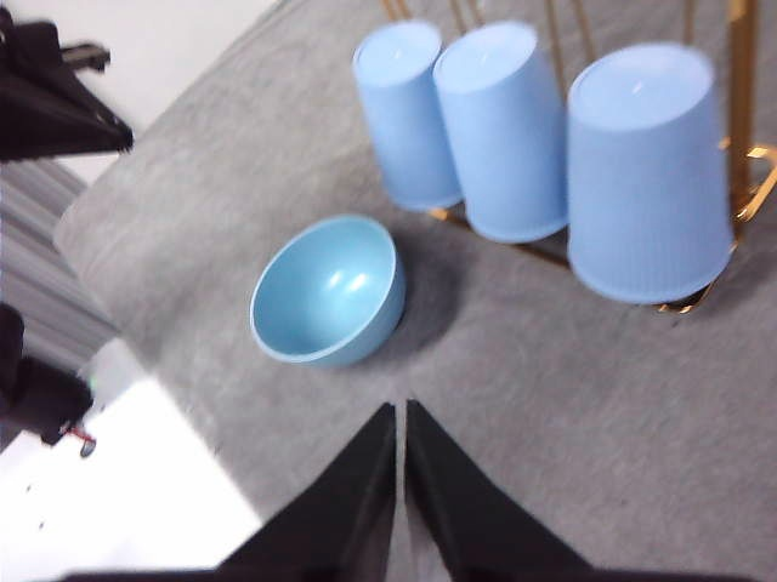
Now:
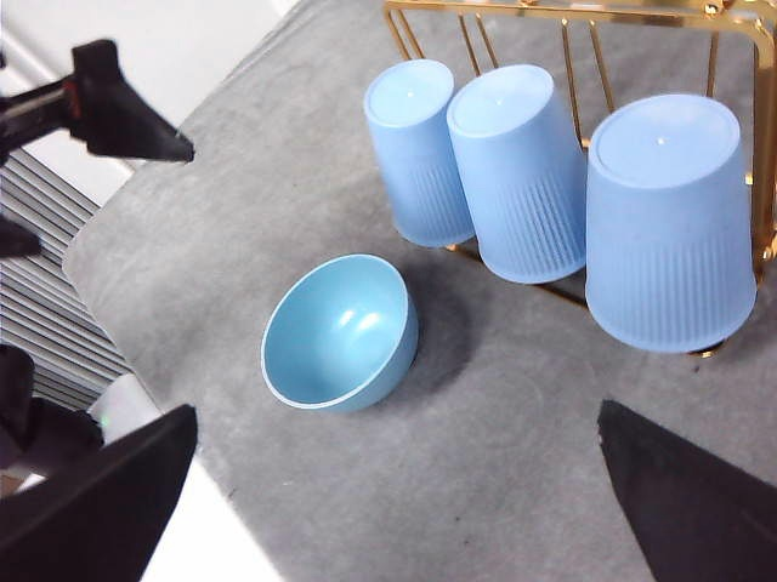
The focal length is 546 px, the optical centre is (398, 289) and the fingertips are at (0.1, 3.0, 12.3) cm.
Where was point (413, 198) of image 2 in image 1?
[402, 159]
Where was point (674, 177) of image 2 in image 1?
[649, 118]
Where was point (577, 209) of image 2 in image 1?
[559, 167]
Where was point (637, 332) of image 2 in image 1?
[617, 283]
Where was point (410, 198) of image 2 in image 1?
[399, 159]
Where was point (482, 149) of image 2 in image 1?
[468, 103]
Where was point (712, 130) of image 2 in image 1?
[687, 75]
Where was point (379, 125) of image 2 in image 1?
[368, 86]
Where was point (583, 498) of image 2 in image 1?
[562, 446]
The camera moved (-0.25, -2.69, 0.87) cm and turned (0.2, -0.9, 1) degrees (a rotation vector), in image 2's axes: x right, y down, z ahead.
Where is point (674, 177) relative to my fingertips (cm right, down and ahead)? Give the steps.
Match in image 1: (649, 118)
Lens distortion: small
Corrected for the turn = (649, 118) rotated by (-0.2, 0.9, -1) degrees = (656, 114)
Shift in y = 114 - 177 = -63 px
Pixels from centre = 114 - 289 = -175 px
Depth = (focal length × move down - pixels from centre × move ahead) / shift = (546 × (-2.69) - (-175) × 0.87) / (-63) = (-1468.74 - (-152.25)) / (-63) = -1316.49 / (-63) = 20.9 cm
Right of the camera = (x - centre x) × depth / focal length = (674 - 398) × 20.9 / 546 = 10.6 cm
Down from the camera = (y - centre y) × depth / focal length = (177 - 289) × 20.9 / 546 = -4.3 cm
From the fingertips = (right, down, depth) - fingertips = (10.6, -4.3, 20.9) - (0.1, 3.0, 12.3) = (10.5, -7.3, 8.6) cm
Would the fingertips close on that exact spot? no
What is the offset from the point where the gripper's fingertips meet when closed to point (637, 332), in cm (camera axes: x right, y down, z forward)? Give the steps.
Match in image 1: (617, 283)
Lens distortion: small
Corrected for the turn = (617, 283) rotated by (-0.2, 0.9, -1) degrees = (627, 281)
Shift in y = 281 - 332 = -51 px
Pixels from centre = 281 - 289 = -8 px
Depth = (focal length × move down - pixels from centre × move ahead) / shift = (546 × (-2.69) - (-8) × 0.87) / (-51) = (-1468.74 - (-6.96)) / (-51) = -1461.78 / (-51) = 28.7 cm
Right of the camera = (x - centre x) × depth / focal length = (637 - 398) × 28.7 / 546 = 12.6 cm
Down from the camera = (y - centre y) × depth / focal length = (332 - 289) × 28.7 / 546 = 2.3 cm
From the fingertips = (right, down, depth) - fingertips = (12.6, 2.3, 28.7) - (0.1, 3.0, 12.3) = (12.5, -0.7, 16.4) cm
Would the fingertips close on that exact spot? no
